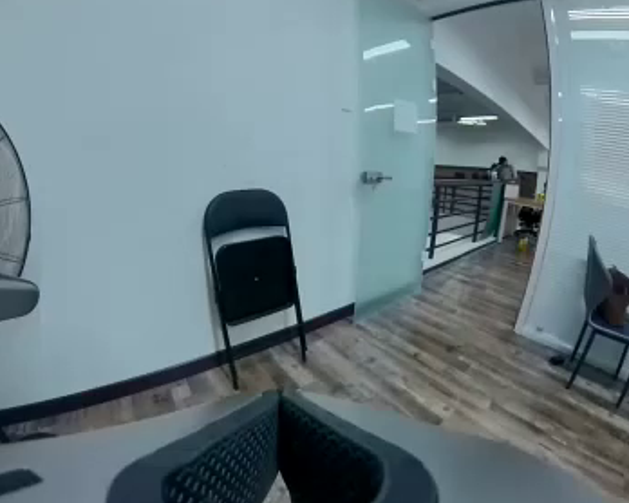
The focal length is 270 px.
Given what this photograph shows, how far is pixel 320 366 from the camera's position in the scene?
4.820ft

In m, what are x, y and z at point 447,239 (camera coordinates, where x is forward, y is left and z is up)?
(3.568, -1.805, 0.166)

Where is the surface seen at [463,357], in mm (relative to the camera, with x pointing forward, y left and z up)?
(1538, -934, -642)

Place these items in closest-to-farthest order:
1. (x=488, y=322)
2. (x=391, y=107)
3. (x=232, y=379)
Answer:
(x=232, y=379)
(x=391, y=107)
(x=488, y=322)

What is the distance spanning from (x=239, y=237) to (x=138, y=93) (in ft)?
2.632

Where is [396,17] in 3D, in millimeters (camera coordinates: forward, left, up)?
(1560, -609, 1626)

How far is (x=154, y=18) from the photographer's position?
0.831 metres

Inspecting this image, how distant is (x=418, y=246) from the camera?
221.5cm

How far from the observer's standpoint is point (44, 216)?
0.766 m

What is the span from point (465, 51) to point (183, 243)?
11.665 ft

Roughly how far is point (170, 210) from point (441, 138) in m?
5.537

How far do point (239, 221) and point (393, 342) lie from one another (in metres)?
1.221

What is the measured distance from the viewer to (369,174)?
1609 millimetres

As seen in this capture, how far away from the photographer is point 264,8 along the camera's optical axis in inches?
43.33

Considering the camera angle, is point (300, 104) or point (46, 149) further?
point (300, 104)

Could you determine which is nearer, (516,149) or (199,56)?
(199,56)

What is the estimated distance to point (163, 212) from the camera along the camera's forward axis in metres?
1.076

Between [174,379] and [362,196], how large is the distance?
1.596 meters

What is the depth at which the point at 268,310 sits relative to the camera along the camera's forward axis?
1.414m

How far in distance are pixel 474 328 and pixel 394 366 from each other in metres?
0.809

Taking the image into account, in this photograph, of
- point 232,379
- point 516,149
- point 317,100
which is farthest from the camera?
point 516,149

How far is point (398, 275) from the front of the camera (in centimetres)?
211.5

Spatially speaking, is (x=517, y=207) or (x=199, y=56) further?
(x=517, y=207)
